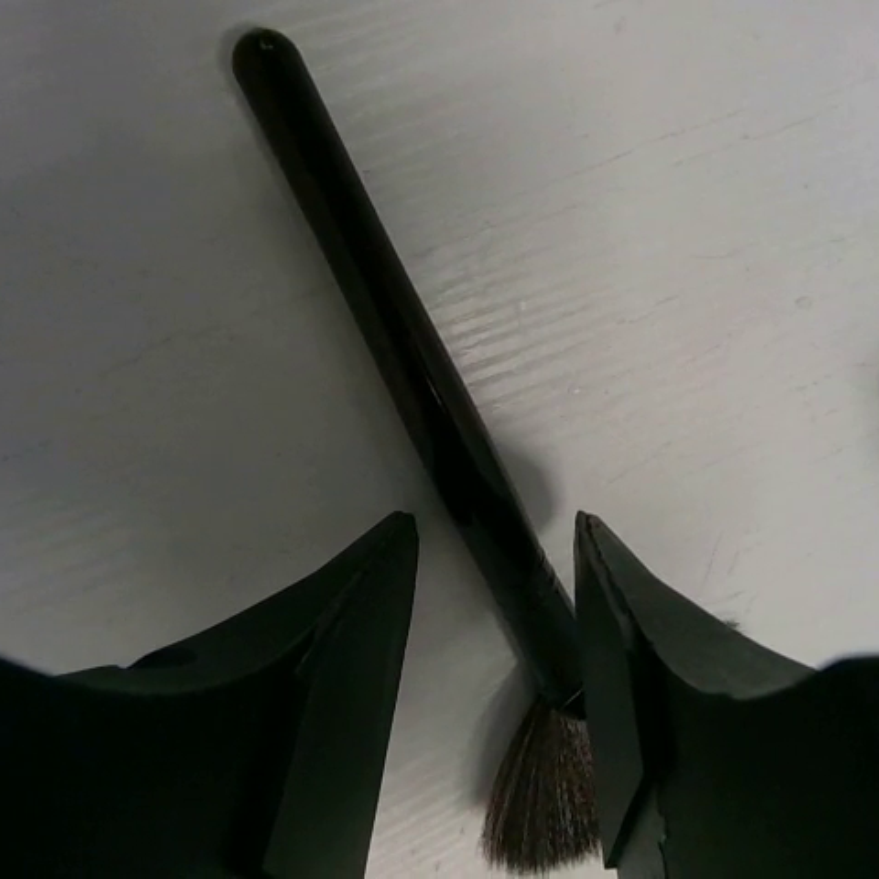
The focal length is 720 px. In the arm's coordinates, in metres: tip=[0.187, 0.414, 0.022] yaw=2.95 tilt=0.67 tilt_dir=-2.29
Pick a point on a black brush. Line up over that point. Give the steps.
Black brush: pixel (541, 823)
Going straight down, the gripper lands at: (492, 530)
Gap right in the picture ≈ 0.008 m
Gap up in the picture ≈ -0.074 m
Picture right, in the arm's axes = (cos(yaw), sin(yaw)) = (cos(2.95), sin(2.95)) = (-0.982, 0.190)
Picture up, in the arm's axes = (-sin(yaw), cos(yaw)) = (-0.190, -0.982)
Move = gap right × picture right + gap up × picture up = 0.008 × (-0.982, 0.190) + (-0.074) × (-0.190, -0.982) = (0.006, 0.074) m
Target = tip + move = (0.187, 0.414) + (0.006, 0.074) = (0.193, 0.488) m
Length of the move = √(0.006² + 0.074²) = 0.074 m
Lined up to begin with (within 0.02 m)? 0.074 ≥ 0.02, so no
